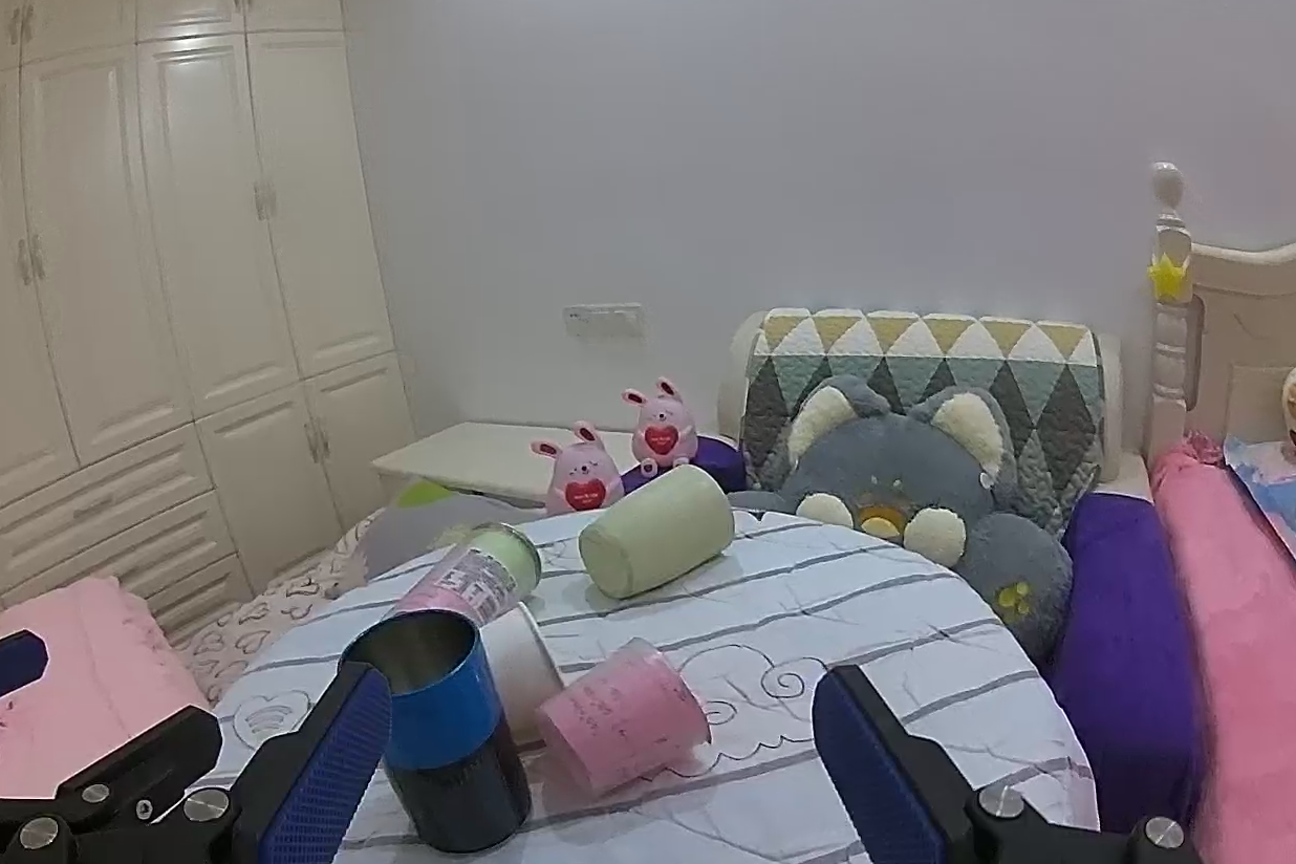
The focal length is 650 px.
To be placed on the grey plush toy, does the pink cup @ (x=624, y=720) have to go down or up in the frame?
[A] down
[B] up
B

To get to the grey plush toy, must the black-and-blue can move right or left in the picture?
[A] right
[B] left
A

Given that the grey plush toy won't move, must the white paper cup @ (x=525, y=673) go left or right to reach it?
[A] left
[B] right
B

Camera-relative depth: does the white paper cup @ (x=525, y=673) move closer or farther to get to the grey plush toy?
[A] closer
[B] farther
B

With the gripper fingers opening to 3 cm, is the pink cup @ (x=624, y=720) too wide to fit between them?
[A] No
[B] Yes
B

Given that the pink cup @ (x=624, y=720) won't move, must the grey plush toy go left or right to reach it?
[A] right
[B] left
B

Judging by depth from the camera, is the grey plush toy farther or closer than the pink cup @ (x=624, y=720)?
[A] closer
[B] farther
B

For moving the white paper cup @ (x=525, y=673) to the grey plush toy, state the direction in the image: up or down.
[A] down
[B] up
B

